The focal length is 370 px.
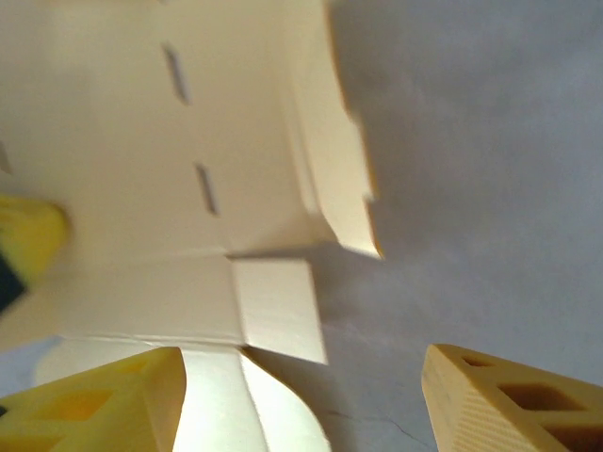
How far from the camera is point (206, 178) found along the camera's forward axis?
0.149 m

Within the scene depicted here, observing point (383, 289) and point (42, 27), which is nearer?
point (383, 289)

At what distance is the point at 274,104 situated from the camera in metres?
0.127

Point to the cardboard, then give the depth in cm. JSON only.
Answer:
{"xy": [122, 141], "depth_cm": 16.5}

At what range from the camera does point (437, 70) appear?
10.2 cm

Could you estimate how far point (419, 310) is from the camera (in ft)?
0.400

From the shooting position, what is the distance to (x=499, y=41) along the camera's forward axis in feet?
0.309

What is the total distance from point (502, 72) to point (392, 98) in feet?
0.095

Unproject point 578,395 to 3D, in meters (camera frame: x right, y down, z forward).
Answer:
(0.049, 0.029, 0.064)

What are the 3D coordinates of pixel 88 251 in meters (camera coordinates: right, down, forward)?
(-0.112, 0.013, 0.197)

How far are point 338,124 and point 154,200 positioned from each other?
98 millimetres

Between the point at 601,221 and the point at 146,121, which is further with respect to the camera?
the point at 146,121

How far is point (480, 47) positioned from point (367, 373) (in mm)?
112

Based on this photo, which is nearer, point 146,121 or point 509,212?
point 509,212

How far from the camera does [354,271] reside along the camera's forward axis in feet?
0.424

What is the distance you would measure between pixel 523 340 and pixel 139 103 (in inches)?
6.52

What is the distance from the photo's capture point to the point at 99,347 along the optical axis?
0.216 m

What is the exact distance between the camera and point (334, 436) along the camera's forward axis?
0.153m
